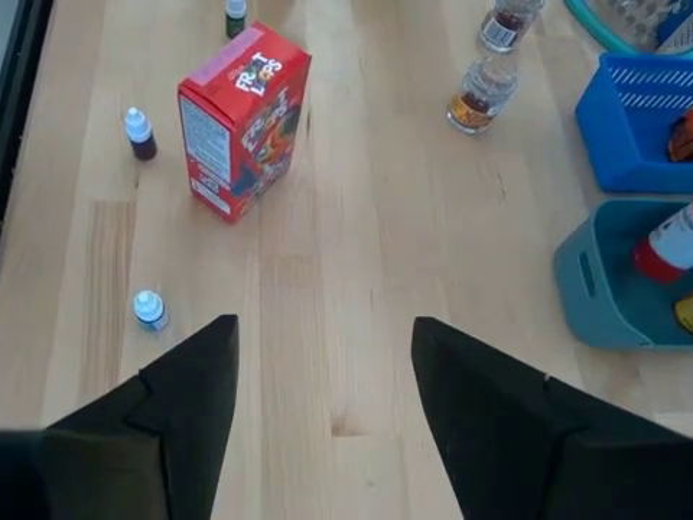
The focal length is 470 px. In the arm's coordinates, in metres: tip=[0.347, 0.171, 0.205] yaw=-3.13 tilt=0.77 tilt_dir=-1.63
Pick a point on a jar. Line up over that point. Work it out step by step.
Jar: pixel (488, 81)
Spot straight below the gripper: (281, 419)
Gap right in the picture ~ 0.160 m
Gap up in the picture ~ 0.250 m
Picture right, in the arm's axes = (cos(yaw), sin(yaw)) = (cos(-3.13), sin(-3.13)) = (-1.000, -0.012)
Picture up, in the arm's axes = (-sin(yaw), cos(yaw)) = (0.012, -1.000)
Move = gap right * picture right + gap up * picture up = 0.160 * (-1.000, -0.012) + 0.250 * (0.012, -1.000) = (-0.157, -0.252) m
Goal = tip + move = (0.347, 0.171) + (-0.157, -0.252) = (0.190, -0.081) m
Length of the move = sqrt((-0.157)**2 + (-0.252)**2) = 0.297 m
Already lined up (within 0.02 m)? 0.297 >= 0.02, so no
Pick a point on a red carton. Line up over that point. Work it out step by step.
Red carton: pixel (241, 94)
Spot straight below the gripper: (281, 419)
Gap right in the picture ~ -0.029 m
Gap up in the picture ~ 0.158 m
Picture right, in the arm's axes = (cos(yaw), sin(yaw)) = (cos(-3.13), sin(-3.13)) = (-1.000, -0.012)
Picture up, in the arm's axes = (-sin(yaw), cos(yaw)) = (0.012, -1.000)
Move = gap right * picture right + gap up * picture up = -0.029 * (-1.000, -0.012) + 0.158 * (0.012, -1.000) = (0.031, -0.158) m
Goal = tip + move = (0.347, 0.171) + (0.031, -0.158) = (0.378, 0.013) m
Length of the move = sqrt(0.031**2 + (-0.158)**2) = 0.161 m
Already lined up (within 0.02 m)? 0.161 >= 0.02, so no
